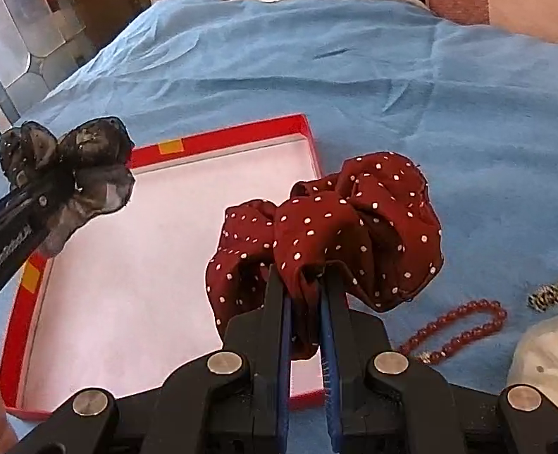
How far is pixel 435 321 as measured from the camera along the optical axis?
0.266 m

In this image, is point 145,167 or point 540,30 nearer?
point 145,167

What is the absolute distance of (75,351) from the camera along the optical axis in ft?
0.983

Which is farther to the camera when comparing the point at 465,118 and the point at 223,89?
the point at 223,89

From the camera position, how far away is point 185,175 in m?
0.405

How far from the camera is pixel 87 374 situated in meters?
0.285

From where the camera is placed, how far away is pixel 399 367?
73 millimetres

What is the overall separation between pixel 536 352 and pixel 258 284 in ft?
0.588

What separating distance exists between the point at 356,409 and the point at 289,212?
59 mm

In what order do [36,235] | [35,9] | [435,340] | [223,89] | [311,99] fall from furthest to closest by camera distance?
[35,9] > [223,89] > [311,99] > [435,340] > [36,235]

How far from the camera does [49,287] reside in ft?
1.129

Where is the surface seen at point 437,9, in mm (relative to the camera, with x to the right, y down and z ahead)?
(242, -324, 563)

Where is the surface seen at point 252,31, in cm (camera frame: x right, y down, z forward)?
(-4.1, -28.5, 58.7)

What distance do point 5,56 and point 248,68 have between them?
71.5cm

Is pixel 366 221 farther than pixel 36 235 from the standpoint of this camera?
No

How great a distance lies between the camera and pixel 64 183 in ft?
0.779

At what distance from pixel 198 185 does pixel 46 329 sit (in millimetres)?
190

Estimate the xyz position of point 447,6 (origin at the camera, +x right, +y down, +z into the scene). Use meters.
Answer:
(0.250, -0.320, 0.544)

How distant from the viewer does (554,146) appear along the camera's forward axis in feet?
1.059

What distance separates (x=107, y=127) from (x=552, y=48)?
517 mm

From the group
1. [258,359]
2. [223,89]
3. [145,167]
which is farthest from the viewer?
[223,89]

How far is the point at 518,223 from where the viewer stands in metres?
0.291

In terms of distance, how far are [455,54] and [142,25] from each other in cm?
53.9
